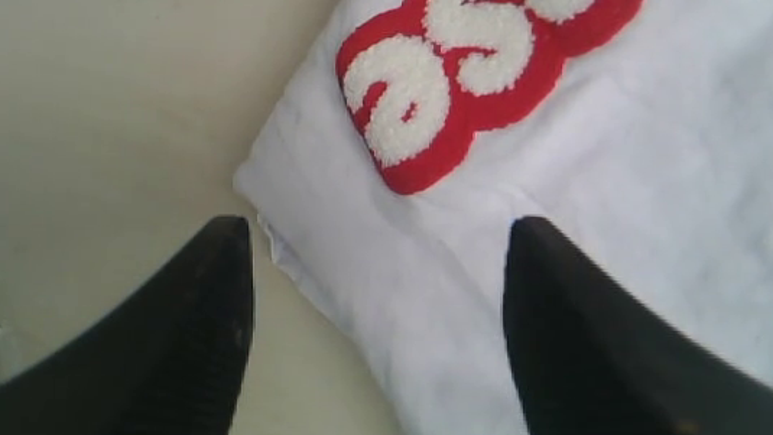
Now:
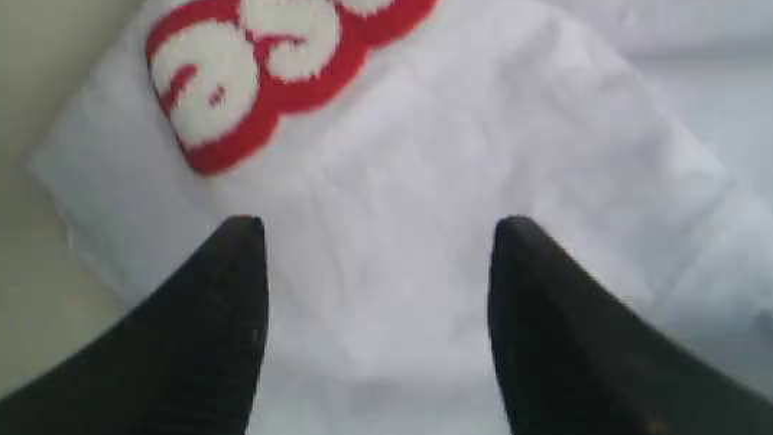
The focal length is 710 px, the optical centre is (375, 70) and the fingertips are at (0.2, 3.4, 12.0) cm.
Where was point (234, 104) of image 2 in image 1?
[427, 120]
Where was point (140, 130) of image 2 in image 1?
[336, 148]
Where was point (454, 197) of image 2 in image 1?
[673, 221]
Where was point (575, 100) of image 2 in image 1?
out of view
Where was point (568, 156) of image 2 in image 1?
out of view
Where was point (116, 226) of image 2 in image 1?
[318, 243]
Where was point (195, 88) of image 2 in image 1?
[387, 105]
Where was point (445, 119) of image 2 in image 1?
[658, 133]
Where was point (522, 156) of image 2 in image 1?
[754, 176]
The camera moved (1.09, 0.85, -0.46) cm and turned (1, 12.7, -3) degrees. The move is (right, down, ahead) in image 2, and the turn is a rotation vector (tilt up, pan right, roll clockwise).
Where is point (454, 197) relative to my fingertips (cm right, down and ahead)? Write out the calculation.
In image 1: (673, 221)
Lens distortion: small
Without the rotation = (673, 221) rotated by (-1, -12.7, 3) degrees = (494, 235)
Shift in x = 494 − 454 = 40 px
Pixels from centre = 494 − 375 = 119 px
Depth = (focal length × move right − pixels from centre × move ahead) ÷ shift = (710 × 1.09 − 119 × (-0.46)) ÷ 40 = (773.9 − (-54.74)) ÷ 40 = 828.64 ÷ 40 = 20.7 cm
Right of the camera = (x − centre x) × depth ÷ focal length = (454 − 375) × 20.7 ÷ 710 = 2.3 cm
Down from the camera = (y − centre y) × depth ÷ focal length = (197 − 70) × 20.7 ÷ 710 = 3.7 cm
From the fingertips = (right, down, depth) − fingertips = (2.3, 3.7, 20.7) − (0.2, 3.4, 12.0) = (2.1, 0.3, 8.7) cm
Between the fingers? no
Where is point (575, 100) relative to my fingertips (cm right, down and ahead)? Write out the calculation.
In image 1: out of view, so can't triangulate
Depth ≈ 20.7 cm
Right of the camera = (x − centre x) × depth ÷ focal length = (575 − 375) × 20.7 ÷ 710 = 5.8 cm
Down from the camera = (y − centre y) × depth ÷ focal length = (100 − 70) × 20.7 ÷ 710 = 0.9 cm
From the fingertips = (right, down, depth) − fingertips = (5.8, 0.9, 20.7) − (0.2, 3.4, 12.0) = (5.6, -2.5, 8.7) cm
Between the fingers? no
